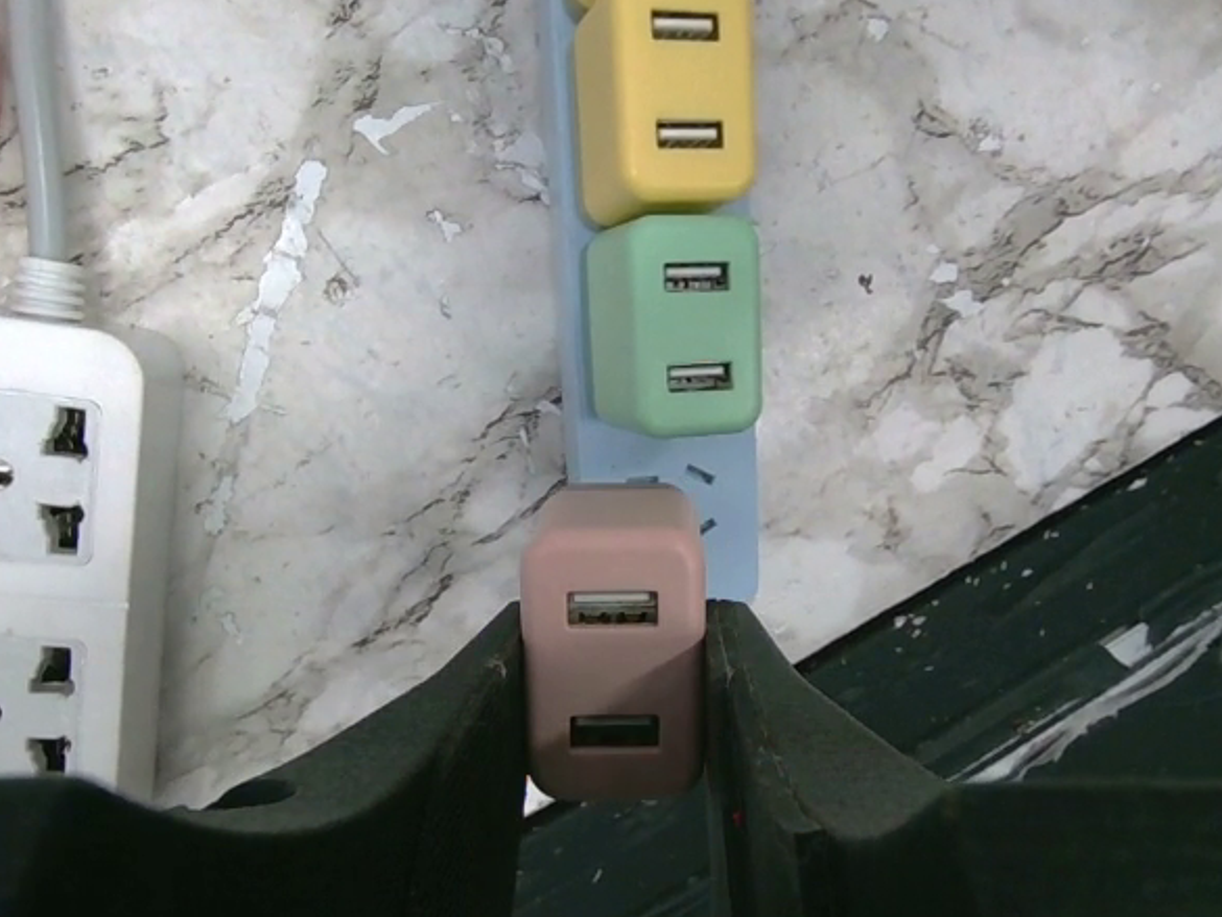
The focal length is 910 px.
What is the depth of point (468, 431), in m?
0.229
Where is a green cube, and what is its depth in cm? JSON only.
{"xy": [673, 287], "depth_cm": 16.3}
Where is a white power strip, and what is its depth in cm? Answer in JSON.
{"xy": [15, 412], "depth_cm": 17.4}
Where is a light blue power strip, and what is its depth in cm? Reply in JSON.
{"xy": [611, 456], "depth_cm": 21.2}
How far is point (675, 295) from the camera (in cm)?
16.3
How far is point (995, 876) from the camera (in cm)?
3.2
